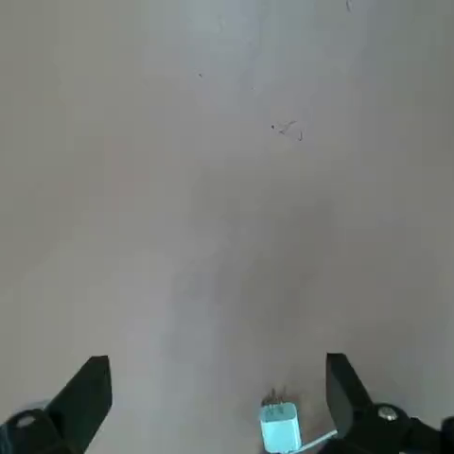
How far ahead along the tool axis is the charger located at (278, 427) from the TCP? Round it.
23 cm
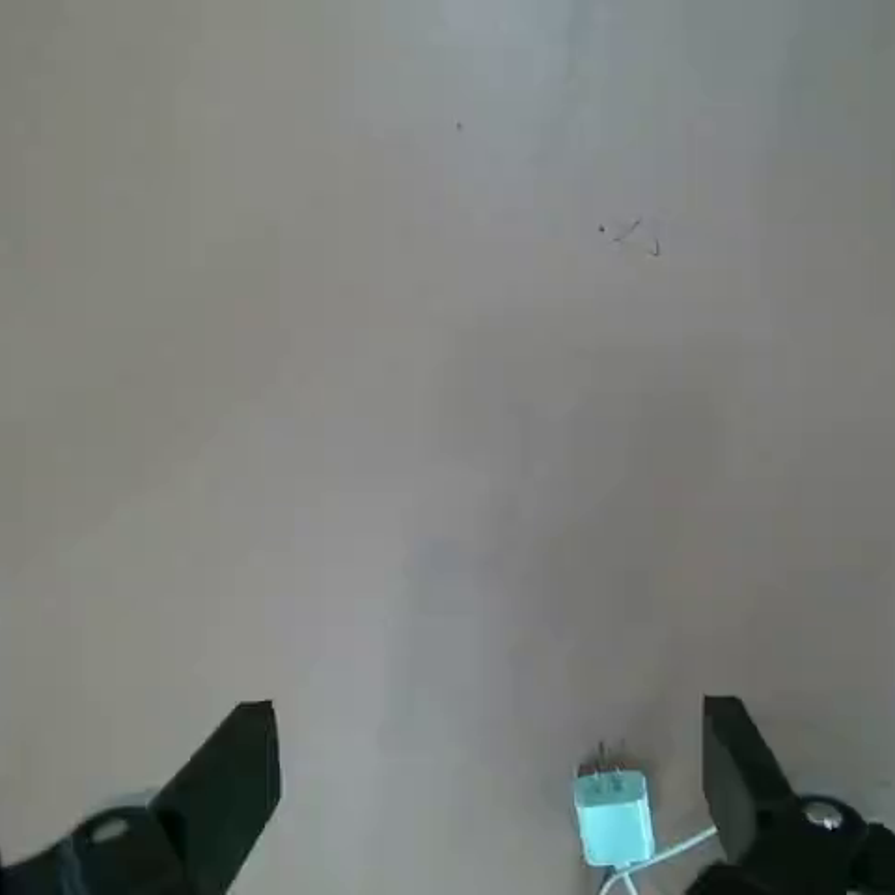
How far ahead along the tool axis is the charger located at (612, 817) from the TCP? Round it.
23 cm
